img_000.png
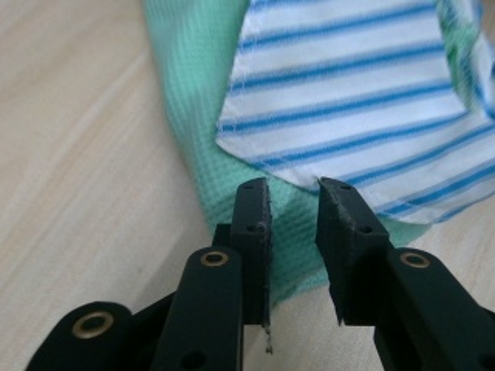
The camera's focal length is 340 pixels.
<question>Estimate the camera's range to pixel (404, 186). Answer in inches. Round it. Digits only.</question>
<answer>4</answer>
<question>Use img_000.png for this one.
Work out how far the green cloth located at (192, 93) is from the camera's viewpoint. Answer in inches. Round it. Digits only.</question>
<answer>5</answer>
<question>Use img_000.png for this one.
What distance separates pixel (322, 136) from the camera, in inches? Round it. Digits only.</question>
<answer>4</answer>
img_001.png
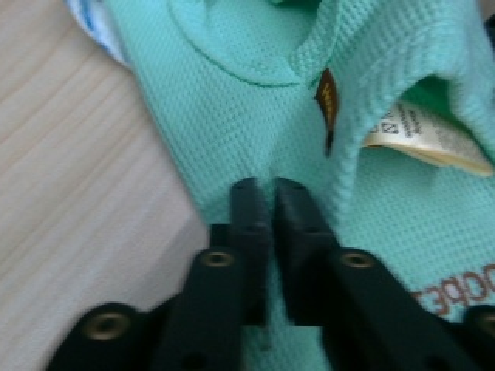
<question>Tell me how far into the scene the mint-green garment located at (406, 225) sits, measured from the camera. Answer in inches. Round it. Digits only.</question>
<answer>4</answer>
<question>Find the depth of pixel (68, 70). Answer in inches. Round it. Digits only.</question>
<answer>5</answer>
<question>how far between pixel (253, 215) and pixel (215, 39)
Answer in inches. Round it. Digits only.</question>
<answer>3</answer>
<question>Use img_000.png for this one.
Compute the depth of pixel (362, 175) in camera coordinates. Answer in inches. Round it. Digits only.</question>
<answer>4</answer>
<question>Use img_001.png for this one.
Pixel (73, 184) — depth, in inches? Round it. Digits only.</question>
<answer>5</answer>
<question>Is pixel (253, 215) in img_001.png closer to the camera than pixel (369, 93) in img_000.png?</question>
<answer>Yes</answer>
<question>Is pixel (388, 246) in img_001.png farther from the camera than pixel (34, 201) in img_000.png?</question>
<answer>No</answer>
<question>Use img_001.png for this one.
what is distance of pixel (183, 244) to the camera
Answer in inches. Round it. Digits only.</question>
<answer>4</answer>
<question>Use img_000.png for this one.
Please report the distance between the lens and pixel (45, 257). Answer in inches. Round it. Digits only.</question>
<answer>5</answer>
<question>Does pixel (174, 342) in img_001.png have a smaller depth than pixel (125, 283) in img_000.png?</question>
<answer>Yes</answer>
